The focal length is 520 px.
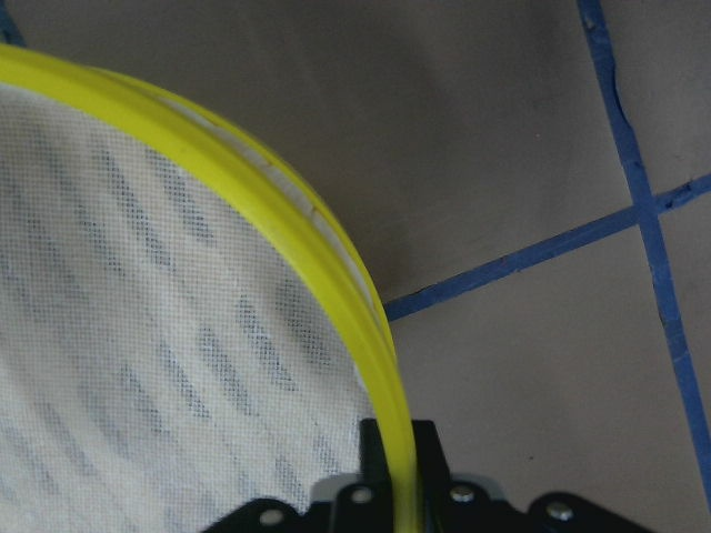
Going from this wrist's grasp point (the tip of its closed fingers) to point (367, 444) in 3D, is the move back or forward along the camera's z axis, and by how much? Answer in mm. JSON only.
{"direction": "back", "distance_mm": 19}

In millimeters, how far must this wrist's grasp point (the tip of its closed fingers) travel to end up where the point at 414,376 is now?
105

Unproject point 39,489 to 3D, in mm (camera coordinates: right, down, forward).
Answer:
(-110, 77, 178)

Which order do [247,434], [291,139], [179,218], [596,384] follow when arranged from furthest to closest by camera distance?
[596,384], [291,139], [247,434], [179,218]

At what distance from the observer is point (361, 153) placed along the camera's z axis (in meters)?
0.237

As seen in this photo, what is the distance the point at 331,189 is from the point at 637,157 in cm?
14.6

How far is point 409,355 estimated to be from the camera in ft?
0.858

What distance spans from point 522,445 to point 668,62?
201 mm

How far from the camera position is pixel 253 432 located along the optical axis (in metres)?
0.167

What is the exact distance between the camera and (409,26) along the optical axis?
0.741 ft

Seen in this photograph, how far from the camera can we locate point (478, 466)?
27.8 cm

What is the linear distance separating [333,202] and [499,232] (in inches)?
3.20

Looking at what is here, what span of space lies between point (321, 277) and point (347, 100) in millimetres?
136

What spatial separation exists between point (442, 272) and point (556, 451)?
12.0 cm

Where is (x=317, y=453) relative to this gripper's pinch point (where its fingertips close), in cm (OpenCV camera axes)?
(-2.5, 0.1, 0.4)

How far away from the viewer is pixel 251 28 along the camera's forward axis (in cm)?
22.3

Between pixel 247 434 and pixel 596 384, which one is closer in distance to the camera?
pixel 247 434

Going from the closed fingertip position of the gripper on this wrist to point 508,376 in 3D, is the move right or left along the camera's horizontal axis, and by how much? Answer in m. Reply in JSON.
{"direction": "right", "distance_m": 0.066}

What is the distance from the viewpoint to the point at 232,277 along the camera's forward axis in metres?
0.151

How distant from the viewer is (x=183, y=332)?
16.1cm

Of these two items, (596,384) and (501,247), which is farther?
(596,384)

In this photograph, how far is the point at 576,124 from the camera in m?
0.239

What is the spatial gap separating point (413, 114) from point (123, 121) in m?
0.152

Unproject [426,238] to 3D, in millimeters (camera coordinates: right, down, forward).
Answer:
(33, -15, 248)

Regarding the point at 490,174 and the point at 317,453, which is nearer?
the point at 317,453

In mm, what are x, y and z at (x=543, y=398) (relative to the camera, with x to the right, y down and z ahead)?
(98, 68, 271)

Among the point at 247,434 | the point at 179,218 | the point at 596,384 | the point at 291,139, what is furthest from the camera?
the point at 596,384
